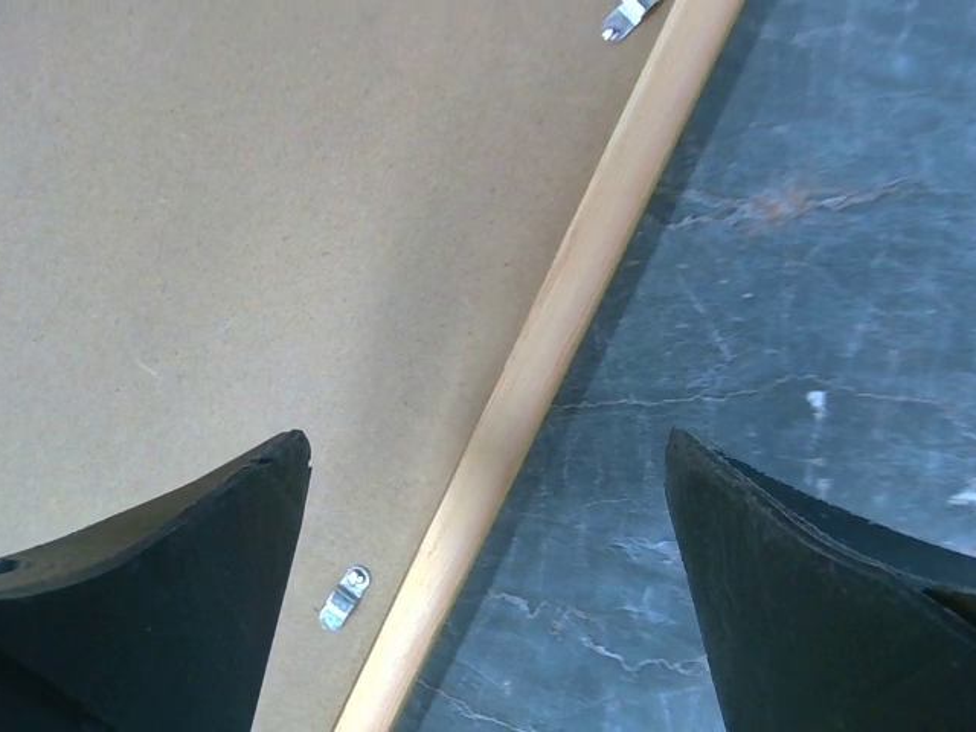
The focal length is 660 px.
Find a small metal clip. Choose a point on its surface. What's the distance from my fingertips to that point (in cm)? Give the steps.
Where the fingertips would meet: at (484, 444), depth ≈ 14.9 cm
Small metal clip: at (356, 580), depth ≈ 20.7 cm
Forward = object depth - fingertip depth = 20.7 - 14.9 = 5.8 cm
Right of the fingertips ≈ -4.1 cm
Down from the fingertips ≈ 5.0 cm
Distance = √(forward² + right² + down²) = √(5.8² + (-4.1)² + 5.0²) = 8.7 cm
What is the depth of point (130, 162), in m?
0.211
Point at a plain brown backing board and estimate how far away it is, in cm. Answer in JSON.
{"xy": [211, 209], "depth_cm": 20.7}
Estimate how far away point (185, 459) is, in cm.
21.5
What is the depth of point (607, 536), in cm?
20.0
